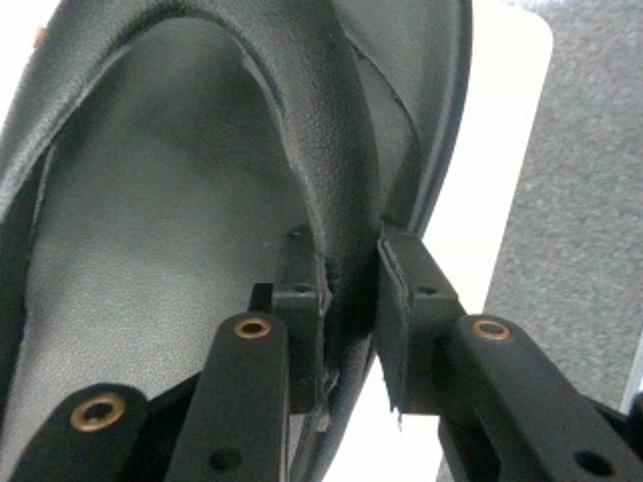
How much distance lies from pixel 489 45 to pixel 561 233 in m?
0.77

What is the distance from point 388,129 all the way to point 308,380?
7.1 cm

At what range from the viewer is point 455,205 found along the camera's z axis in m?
0.34

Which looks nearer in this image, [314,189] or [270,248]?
[314,189]

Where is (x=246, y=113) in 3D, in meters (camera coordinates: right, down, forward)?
(-0.018, -0.031, 0.104)

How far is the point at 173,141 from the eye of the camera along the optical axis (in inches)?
4.11

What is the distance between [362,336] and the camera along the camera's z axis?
9.9 cm

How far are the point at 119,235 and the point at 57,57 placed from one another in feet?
0.14

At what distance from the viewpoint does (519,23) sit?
0.36 metres

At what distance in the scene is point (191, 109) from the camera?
0.337 feet

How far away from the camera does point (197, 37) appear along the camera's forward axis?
0.09 metres

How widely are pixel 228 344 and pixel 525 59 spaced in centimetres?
38.5

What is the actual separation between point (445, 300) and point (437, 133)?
6.1cm

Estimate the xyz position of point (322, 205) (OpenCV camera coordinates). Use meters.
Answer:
(0.000, -0.007, 0.089)

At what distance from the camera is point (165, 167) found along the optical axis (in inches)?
4.15

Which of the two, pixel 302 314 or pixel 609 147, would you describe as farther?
pixel 609 147

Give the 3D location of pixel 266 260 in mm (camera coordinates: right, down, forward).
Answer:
(-14, 5, 110)

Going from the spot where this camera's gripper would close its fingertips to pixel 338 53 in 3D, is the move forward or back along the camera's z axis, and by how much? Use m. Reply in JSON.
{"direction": "back", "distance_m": 0.028}

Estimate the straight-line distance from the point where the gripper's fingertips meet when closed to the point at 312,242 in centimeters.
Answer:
1.9

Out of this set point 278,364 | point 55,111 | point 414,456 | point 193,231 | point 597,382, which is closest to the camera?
point 278,364

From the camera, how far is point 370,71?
4.49 inches

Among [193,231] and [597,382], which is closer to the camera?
[193,231]

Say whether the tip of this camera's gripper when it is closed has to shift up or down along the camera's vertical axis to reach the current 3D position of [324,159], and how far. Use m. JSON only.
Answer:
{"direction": "up", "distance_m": 0.023}

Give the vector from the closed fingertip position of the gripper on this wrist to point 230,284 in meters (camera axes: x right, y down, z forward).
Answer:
(-0.027, 0.005, -0.002)

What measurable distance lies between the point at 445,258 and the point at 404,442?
0.457 ft

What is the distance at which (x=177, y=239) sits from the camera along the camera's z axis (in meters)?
0.11

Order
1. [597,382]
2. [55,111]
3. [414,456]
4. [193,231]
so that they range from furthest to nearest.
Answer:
[597,382]
[414,456]
[193,231]
[55,111]
